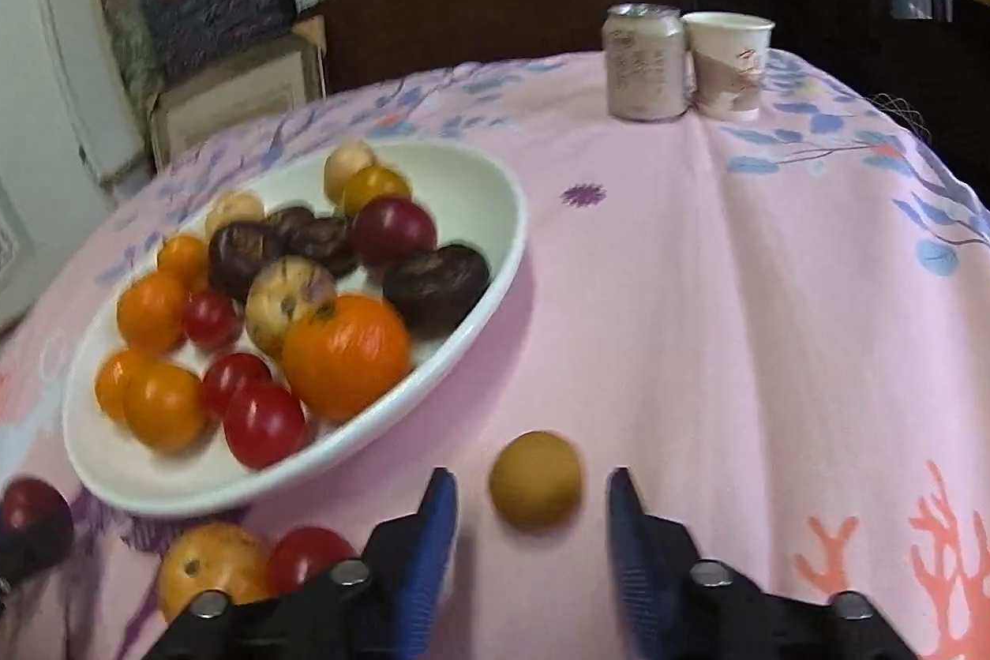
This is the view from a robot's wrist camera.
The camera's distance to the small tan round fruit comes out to 128 millimetres.
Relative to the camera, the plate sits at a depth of 229 millimetres.
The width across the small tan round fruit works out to 28 millimetres.
